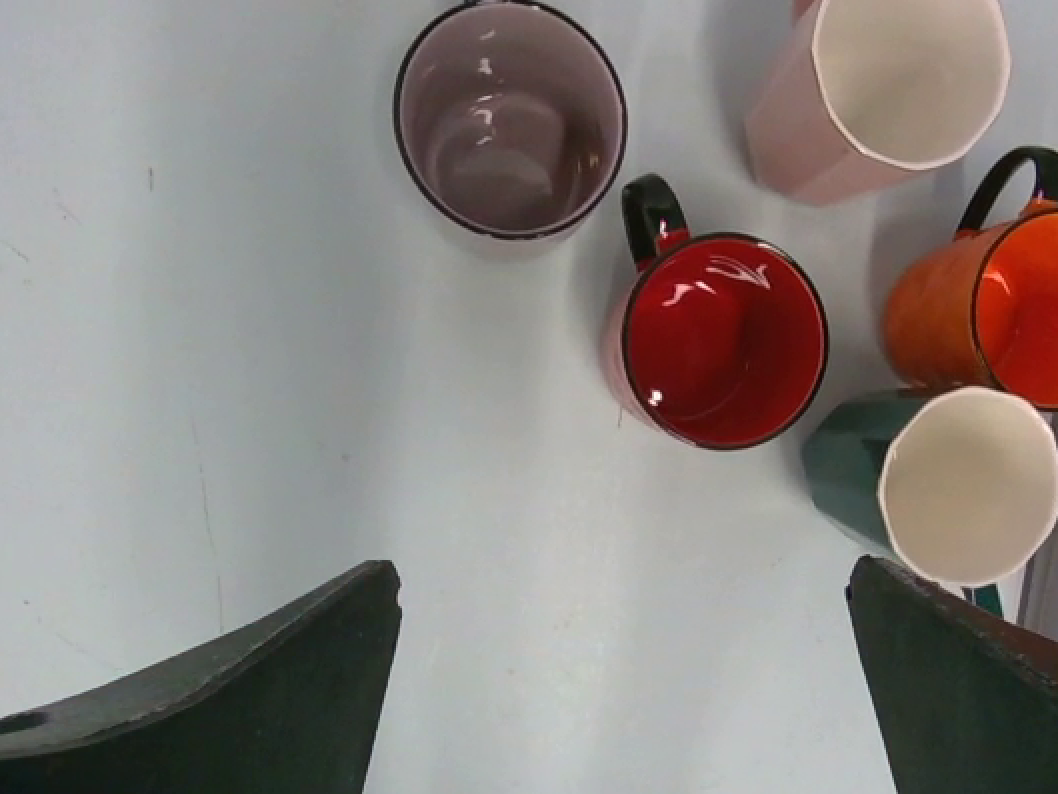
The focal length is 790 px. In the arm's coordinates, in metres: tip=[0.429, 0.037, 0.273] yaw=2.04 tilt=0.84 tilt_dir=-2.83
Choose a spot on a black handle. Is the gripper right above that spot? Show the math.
Black handle: pixel (649, 201)
Spot straight below the gripper: (543, 487)
Error right in the image ≈ 0.040 m
Error up in the image ≈ 0.122 m
Image right, in the arm's axes = (cos(yaw), sin(yaw)) = (cos(2.04), sin(2.04)) = (-0.452, 0.892)
Image up, in the arm's axes = (-sin(yaw), cos(yaw)) = (-0.892, -0.452)
Move = error right × image right + error up × image up = 0.040 × (-0.452, 0.892) + 0.122 × (-0.892, -0.452) = (-0.127, -0.019) m
Target = tip + move = (0.429, 0.037) + (-0.127, -0.019) = (0.302, 0.018) m
Length of the move = √((-0.127)² + (-0.019)²) = 0.128 m
Lined up (within 0.02 m)? 0.128 ≥ 0.02, so no
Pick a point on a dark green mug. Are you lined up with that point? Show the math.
Dark green mug: pixel (947, 481)
Spot straight below the gripper: (543, 487)
Error right in the image ≈ 0.174 m
Error up in the image ≈ 0.006 m
Image right, in the arm's axes = (cos(yaw), sin(yaw)) = (cos(2.04), sin(2.04)) = (-0.452, 0.892)
Image up, in the arm's axes = (-sin(yaw), cos(yaw)) = (-0.892, -0.452)
Move = error right × image right + error up × image up = 0.174 × (-0.452, 0.892) + 0.006 × (-0.892, -0.452) = (-0.084, 0.152) m
Target = tip + move = (0.429, 0.037) + (-0.084, 0.152) = (0.345, 0.189) m
Length of the move = √((-0.084)² + 0.152²) = 0.174 m
Lined up (within 0.02 m)? 0.174 ≥ 0.02, so no
